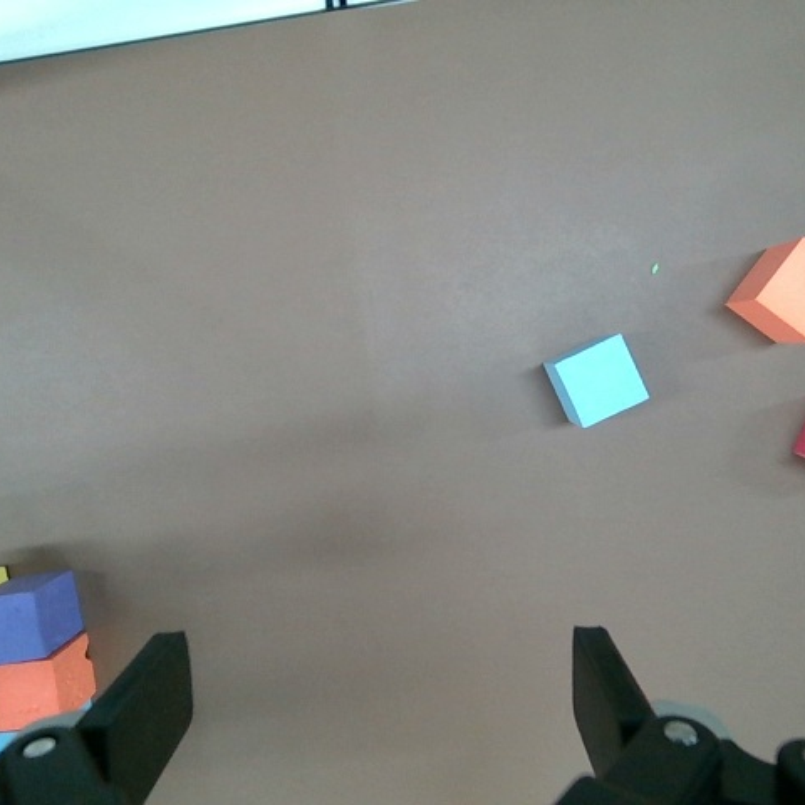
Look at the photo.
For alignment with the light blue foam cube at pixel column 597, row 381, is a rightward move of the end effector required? Yep.
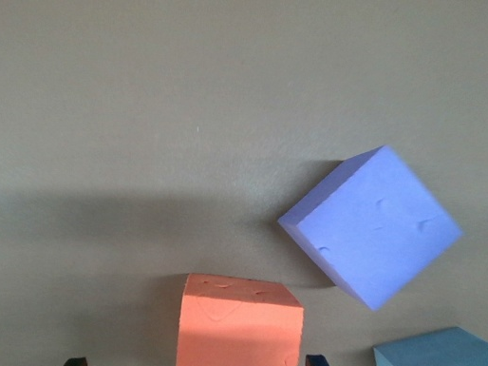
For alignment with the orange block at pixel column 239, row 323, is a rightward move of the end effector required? Yep.
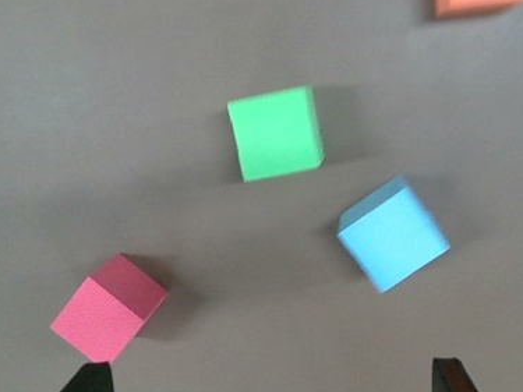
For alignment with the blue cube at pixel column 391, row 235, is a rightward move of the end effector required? Yep.
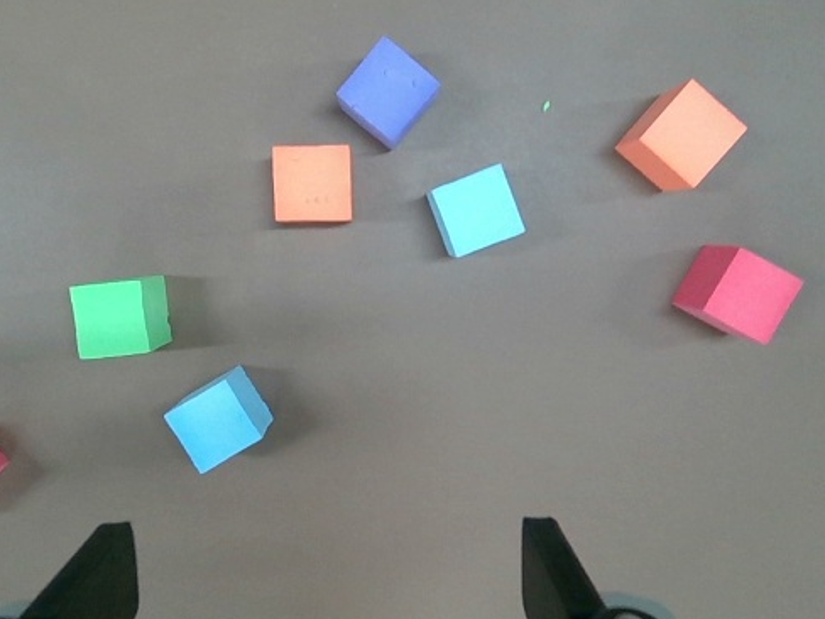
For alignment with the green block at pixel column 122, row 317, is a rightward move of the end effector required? Nope.
